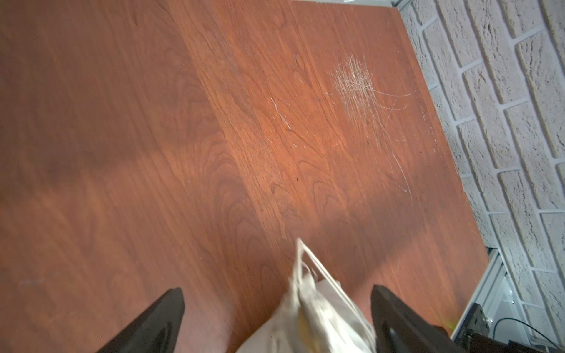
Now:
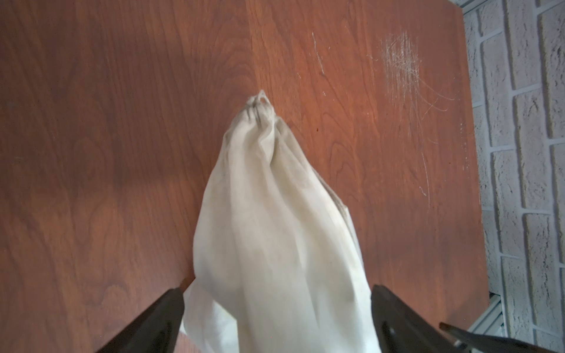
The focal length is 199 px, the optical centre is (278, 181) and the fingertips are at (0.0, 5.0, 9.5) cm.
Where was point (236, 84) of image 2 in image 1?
[220, 174]
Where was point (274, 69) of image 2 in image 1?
[248, 145]
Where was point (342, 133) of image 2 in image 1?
[319, 171]
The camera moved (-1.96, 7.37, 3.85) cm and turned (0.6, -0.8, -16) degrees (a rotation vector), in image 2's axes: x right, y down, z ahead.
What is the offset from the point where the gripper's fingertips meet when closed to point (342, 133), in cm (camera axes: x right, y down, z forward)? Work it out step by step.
Same point in image 1: (319, 171)
Lens distortion: small
With the camera's turn undone = (319, 171) rotated by (-0.6, 0.8, 16) degrees = (323, 185)
Shift in y = 185 - 133 = 52 px
Pixels from centre = 185 - 181 = 4 px
Depth = (focal length * move down - pixels from centre * move ahead) / shift = (199 * 7.37 - 4 * 3.85) / 52 = (1466.63 - 15.4) / 52 = 1451.23 / 52 = 27.9 cm
Right of the camera: about 9.1 cm
Down from the camera: about -6.4 cm
Offset = (right, down, depth) - fingertips = (9.1, -6.4, 27.9) - (0.0, 5.0, 9.5) = (9.1, -11.4, 18.4) cm
Between the fingers? no
